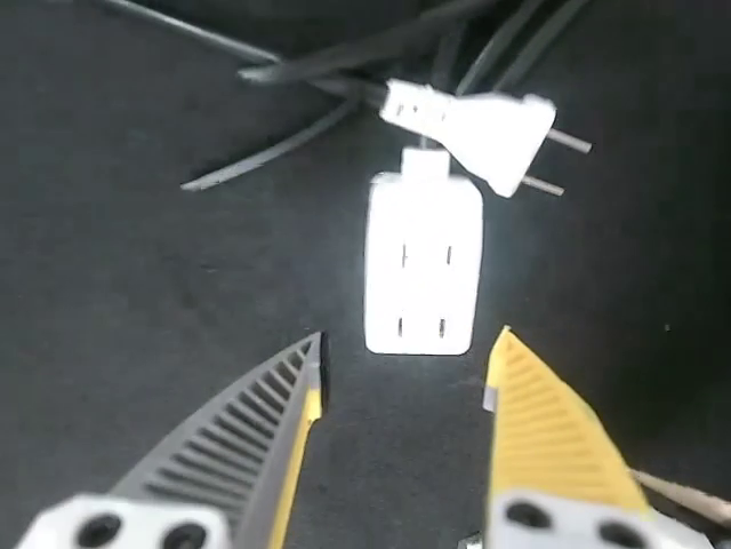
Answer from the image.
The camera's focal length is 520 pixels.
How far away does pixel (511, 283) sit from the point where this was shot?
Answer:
Roughly 0.162 m.
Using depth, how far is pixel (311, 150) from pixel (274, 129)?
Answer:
It comes to 0.011 m.
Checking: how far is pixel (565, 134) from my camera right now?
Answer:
Depth: 0.141 m.
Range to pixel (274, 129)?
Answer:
About 0.139 m from the camera.
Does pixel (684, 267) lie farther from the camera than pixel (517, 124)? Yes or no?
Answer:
Yes
